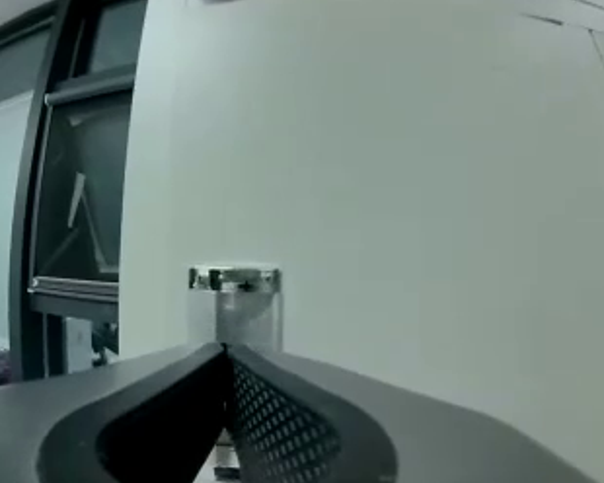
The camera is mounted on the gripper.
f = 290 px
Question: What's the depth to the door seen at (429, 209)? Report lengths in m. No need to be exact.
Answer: The door seen at (429, 209) sits about 0.14 m away.

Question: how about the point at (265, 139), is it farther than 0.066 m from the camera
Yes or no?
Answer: yes

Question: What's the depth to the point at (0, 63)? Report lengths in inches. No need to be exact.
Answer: It's 38 in away.

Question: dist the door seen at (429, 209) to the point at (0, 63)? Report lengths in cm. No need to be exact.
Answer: About 223 cm, straight-line.

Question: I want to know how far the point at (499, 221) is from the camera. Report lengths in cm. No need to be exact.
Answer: It's roughly 14 cm from the lens.

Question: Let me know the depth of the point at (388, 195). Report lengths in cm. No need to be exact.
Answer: It's 14 cm away.

